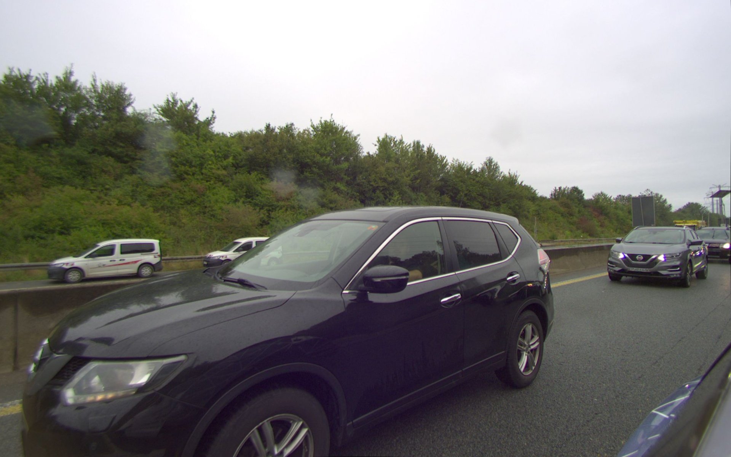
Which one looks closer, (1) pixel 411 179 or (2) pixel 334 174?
(2) pixel 334 174

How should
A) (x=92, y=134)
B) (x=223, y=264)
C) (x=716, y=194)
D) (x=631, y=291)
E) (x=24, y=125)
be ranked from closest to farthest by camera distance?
(x=223, y=264)
(x=631, y=291)
(x=24, y=125)
(x=92, y=134)
(x=716, y=194)

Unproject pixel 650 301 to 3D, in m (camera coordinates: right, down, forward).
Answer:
(5.87, 1.50, 7.65)

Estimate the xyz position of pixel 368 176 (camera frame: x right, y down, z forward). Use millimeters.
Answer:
(901, -5197, 42809)

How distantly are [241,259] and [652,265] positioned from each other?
1083 cm

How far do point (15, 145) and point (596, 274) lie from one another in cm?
3586

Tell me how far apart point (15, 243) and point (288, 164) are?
20.4 m

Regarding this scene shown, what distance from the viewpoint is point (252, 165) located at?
116ft

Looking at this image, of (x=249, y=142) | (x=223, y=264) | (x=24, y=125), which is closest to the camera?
(x=223, y=264)

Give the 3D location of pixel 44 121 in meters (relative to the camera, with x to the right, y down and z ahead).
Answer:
(-23.42, -7.31, 28.02)

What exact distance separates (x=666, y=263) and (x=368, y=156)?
37229mm

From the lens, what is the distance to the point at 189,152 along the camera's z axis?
3281 cm

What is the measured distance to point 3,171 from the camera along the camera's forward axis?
24.4 meters

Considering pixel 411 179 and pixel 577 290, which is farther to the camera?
pixel 411 179

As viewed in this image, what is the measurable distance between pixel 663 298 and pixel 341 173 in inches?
1369

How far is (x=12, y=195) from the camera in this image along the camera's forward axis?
78.8ft

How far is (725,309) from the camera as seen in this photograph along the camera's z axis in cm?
691

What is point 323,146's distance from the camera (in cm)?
3951

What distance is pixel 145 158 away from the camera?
31.0m

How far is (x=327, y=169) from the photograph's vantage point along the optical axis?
43.1 meters

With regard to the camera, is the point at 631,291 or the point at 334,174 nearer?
the point at 631,291

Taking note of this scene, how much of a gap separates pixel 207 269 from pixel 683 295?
32.4ft

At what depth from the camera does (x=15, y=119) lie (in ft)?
88.9
